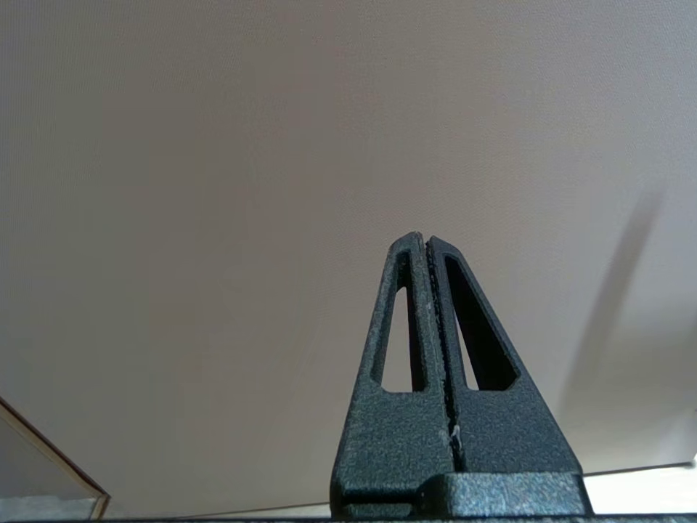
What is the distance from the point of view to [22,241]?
47.0 centimetres

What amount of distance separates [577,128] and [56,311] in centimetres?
55.0

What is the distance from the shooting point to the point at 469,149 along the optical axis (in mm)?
391

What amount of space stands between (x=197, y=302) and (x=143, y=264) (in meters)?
0.07

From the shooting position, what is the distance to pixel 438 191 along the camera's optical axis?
1.370 feet

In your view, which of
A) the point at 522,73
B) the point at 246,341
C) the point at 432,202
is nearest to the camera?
the point at 522,73

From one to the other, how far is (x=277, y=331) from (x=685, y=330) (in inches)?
18.86

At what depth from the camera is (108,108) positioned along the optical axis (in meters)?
0.38

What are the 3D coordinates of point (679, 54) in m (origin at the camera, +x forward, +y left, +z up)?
(0.335, -0.247, 0.154)

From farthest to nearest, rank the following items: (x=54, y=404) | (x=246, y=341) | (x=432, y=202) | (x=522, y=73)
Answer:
1. (x=54, y=404)
2. (x=246, y=341)
3. (x=432, y=202)
4. (x=522, y=73)

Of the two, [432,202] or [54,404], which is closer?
[432,202]

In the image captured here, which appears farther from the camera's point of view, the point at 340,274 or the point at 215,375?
the point at 215,375

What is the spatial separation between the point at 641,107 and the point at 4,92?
0.49m

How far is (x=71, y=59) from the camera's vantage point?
35.9 cm

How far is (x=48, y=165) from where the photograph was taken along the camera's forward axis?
416 millimetres

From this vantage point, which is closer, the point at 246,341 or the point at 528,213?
the point at 528,213

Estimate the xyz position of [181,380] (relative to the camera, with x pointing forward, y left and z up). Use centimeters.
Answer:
(60.7, 20.9, -14.9)

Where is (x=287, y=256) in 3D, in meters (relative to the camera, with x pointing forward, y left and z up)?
(0.471, 0.059, 0.005)

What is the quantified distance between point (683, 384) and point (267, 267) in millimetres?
567

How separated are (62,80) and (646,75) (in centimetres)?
44.1

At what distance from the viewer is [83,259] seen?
482 mm

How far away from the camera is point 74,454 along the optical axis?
738 mm

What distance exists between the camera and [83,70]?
1.193 ft
